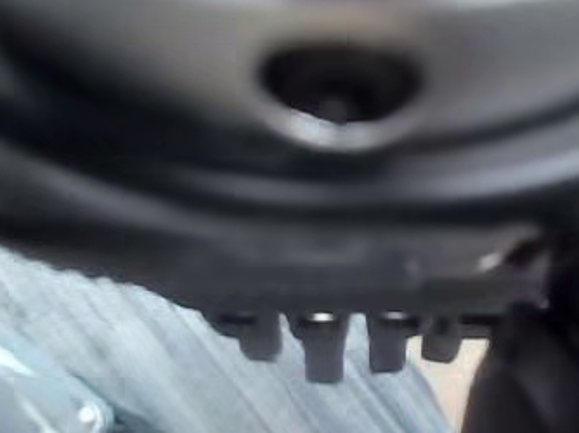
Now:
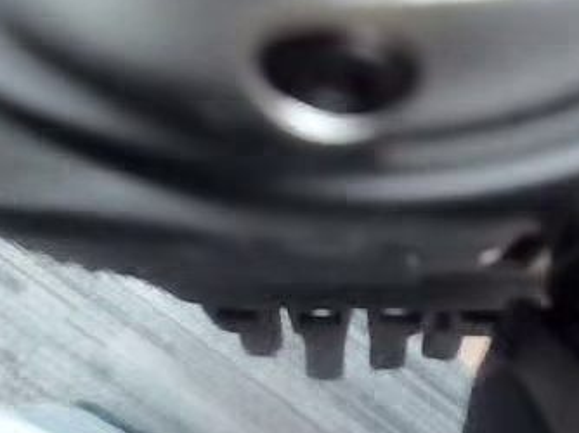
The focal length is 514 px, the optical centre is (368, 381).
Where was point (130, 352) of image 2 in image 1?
[133, 338]
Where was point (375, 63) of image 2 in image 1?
moved
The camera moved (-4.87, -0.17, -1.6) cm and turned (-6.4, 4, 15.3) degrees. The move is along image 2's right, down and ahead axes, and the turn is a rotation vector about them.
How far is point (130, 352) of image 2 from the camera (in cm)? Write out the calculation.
Match in image 1: (133, 338)
Lens distortion: small
Corrected for the turn = (133, 338) rotated by (6.4, -4, -15.3) degrees = (75, 349)
Parallax in x = 75 - 130 = -55 px
Pixels from centre = 75 - 368 = -293 px
Depth = (focal length · move right - pixels from centre · move ahead) / parallax = (514 · (-4.87) - (-293) · (-1.6)) / (-55) = (-2503.18 - 468.8) / (-55) = -2971.98 / (-55) = 54.0 cm
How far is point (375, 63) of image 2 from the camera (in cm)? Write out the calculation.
Match in image 1: it moved, so can't triangulate
Estimated depth ≈ 4.5 cm
